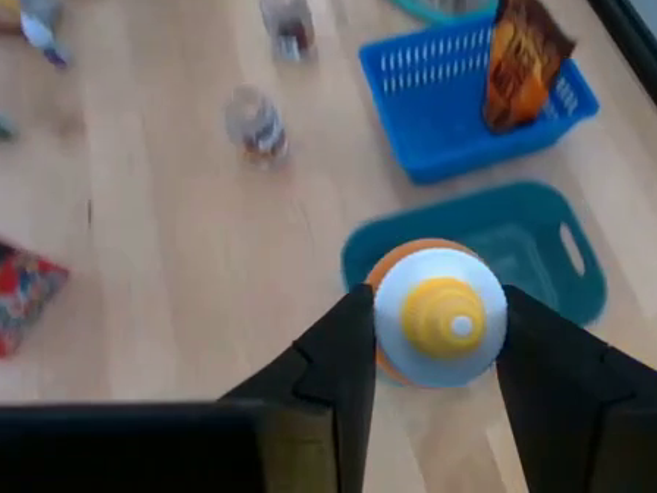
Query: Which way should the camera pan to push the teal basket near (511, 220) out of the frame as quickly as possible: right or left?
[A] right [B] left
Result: [B]
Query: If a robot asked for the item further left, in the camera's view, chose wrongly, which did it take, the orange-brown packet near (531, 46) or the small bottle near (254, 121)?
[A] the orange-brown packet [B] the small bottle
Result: [A]
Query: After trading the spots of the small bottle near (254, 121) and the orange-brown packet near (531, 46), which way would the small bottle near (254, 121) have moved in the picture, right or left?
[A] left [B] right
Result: [B]
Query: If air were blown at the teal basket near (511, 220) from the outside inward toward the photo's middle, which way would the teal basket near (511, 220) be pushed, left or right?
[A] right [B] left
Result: [B]
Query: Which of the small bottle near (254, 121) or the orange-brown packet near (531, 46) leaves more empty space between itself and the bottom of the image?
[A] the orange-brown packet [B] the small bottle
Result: [A]
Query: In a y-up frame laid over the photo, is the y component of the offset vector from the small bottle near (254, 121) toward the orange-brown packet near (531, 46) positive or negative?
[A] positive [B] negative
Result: [A]
